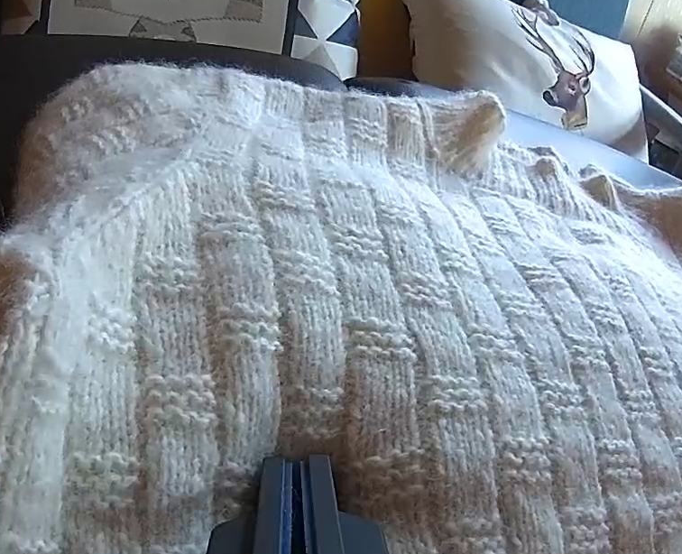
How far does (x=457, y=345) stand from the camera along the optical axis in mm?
140

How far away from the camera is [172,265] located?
0.413ft

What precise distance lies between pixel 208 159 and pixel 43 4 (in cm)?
61.2

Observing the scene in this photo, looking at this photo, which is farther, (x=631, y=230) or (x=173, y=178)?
(x=631, y=230)

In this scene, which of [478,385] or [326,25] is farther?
[326,25]

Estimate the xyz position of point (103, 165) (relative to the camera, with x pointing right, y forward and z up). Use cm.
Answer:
(-6.6, 14.5, 3.3)

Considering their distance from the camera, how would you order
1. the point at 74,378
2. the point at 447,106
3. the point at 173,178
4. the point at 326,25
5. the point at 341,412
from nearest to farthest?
the point at 74,378 < the point at 341,412 < the point at 173,178 < the point at 447,106 < the point at 326,25

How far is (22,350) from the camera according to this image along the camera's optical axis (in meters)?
0.087

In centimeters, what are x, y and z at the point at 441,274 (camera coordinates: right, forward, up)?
(3.0, 16.1, 0.1)

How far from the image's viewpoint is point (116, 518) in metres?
0.092

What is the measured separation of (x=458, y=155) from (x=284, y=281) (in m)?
0.144

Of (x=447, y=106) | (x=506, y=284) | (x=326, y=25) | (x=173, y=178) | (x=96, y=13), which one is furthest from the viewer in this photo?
(x=326, y=25)

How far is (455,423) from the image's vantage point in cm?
12.3

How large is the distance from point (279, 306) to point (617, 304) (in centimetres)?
12.9

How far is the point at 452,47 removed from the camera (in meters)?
0.741

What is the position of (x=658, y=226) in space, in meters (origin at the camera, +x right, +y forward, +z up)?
(0.189, 0.290, 0.033)

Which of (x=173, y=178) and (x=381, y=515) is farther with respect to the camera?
(x=173, y=178)

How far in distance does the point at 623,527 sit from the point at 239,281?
0.118m

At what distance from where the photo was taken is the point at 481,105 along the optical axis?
0.262m

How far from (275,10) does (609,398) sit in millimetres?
655

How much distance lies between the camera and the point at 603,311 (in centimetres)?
17.7

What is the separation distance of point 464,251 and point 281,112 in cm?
9.4

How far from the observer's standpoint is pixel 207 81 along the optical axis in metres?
0.204
